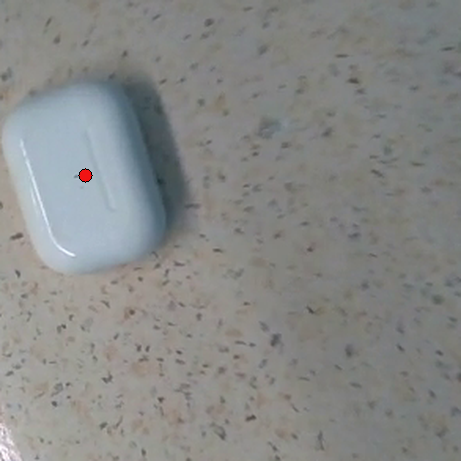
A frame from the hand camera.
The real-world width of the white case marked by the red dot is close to 4.3 cm.
